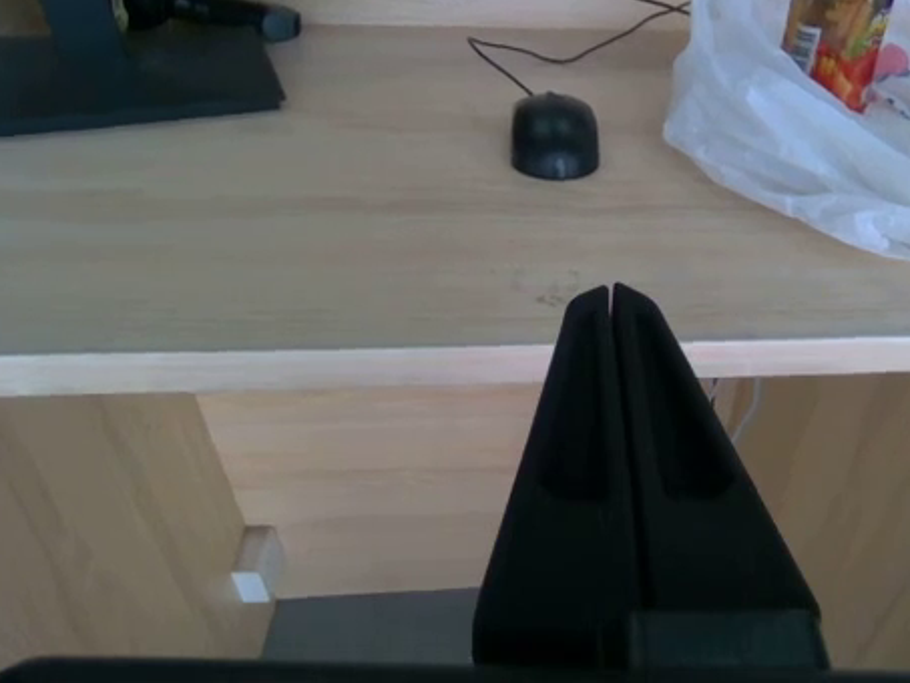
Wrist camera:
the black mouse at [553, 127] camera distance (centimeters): 37.4
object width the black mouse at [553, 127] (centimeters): 4.9
